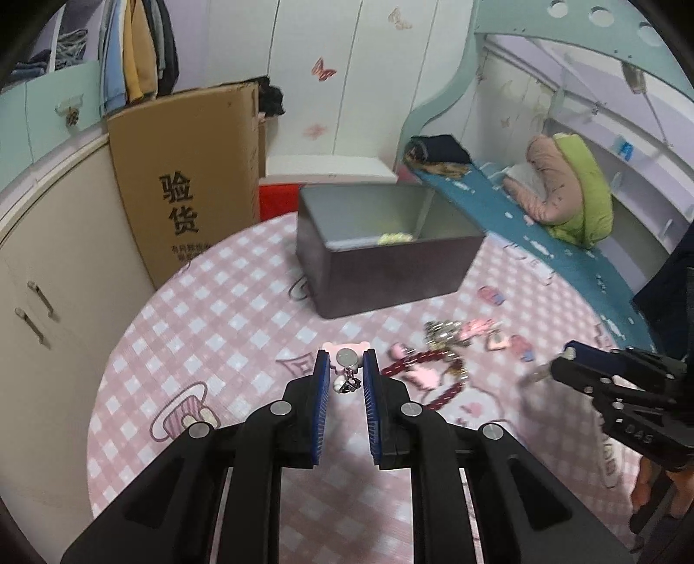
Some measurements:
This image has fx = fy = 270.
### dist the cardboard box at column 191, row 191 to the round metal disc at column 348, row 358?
About 789 millimetres apart.

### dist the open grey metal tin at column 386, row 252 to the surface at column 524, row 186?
About 1541 millimetres apart.

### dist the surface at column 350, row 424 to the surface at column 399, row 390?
About 81 millimetres apart.

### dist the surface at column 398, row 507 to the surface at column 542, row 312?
About 257 millimetres apart.

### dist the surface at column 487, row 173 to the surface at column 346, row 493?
About 1857 millimetres apart.

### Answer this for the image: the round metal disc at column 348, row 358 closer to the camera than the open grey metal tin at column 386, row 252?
yes

